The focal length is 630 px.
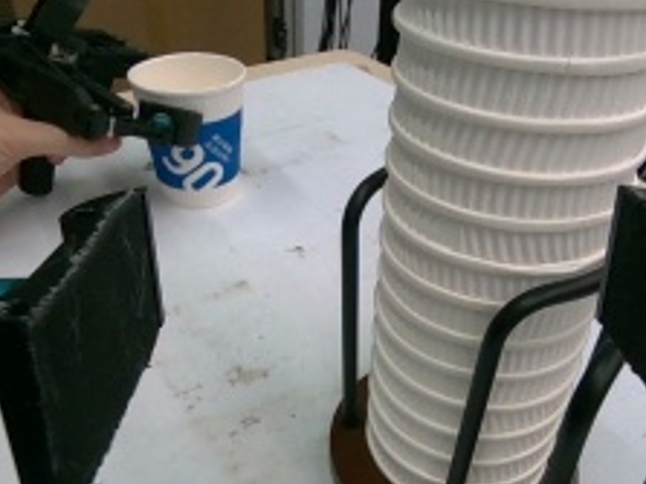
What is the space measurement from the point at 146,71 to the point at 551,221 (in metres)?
0.341

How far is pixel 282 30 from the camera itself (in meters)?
2.108

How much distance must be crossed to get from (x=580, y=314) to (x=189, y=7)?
1905 mm

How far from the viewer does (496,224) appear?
0.173 m

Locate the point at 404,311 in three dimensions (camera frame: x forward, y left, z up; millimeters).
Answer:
(210, -27, -23)

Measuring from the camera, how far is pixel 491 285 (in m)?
0.185

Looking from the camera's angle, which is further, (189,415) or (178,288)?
(178,288)

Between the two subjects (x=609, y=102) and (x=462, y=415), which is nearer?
(x=609, y=102)

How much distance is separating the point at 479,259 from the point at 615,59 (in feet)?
0.206

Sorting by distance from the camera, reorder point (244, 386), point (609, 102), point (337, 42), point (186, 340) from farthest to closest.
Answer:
point (337, 42)
point (186, 340)
point (244, 386)
point (609, 102)

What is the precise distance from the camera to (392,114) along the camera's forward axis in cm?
19.3

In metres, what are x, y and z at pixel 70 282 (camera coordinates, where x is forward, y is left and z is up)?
(0.078, 0.031, -0.005)

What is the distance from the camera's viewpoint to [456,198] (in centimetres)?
17.6

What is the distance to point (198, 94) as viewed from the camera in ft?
1.327

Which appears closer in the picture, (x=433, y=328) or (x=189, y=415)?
(x=433, y=328)

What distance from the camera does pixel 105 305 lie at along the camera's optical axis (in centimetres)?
8.9

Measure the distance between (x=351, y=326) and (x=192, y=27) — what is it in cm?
185.2

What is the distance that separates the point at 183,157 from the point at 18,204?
0.134 metres

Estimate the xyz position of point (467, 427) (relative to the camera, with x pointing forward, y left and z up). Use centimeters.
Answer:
(20.0, -4.6, -5.9)

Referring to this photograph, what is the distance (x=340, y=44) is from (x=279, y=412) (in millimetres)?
1275

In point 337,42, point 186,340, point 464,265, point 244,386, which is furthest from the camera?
point 337,42

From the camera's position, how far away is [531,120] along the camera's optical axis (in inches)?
6.18

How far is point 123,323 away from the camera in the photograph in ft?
0.313
